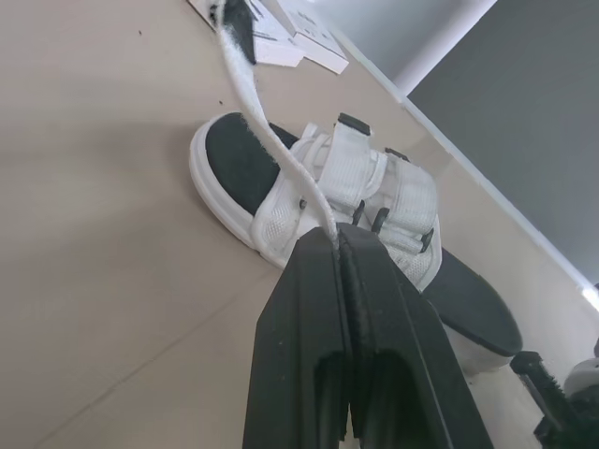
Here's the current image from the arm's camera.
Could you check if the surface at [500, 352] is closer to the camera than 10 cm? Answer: nope
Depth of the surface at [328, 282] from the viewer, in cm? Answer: 6.7 cm
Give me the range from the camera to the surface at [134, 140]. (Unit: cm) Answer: 19.9 cm
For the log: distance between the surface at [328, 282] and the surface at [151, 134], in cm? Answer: 18.1 cm
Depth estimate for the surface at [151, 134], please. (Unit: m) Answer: 0.211 m
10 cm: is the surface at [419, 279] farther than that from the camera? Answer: yep
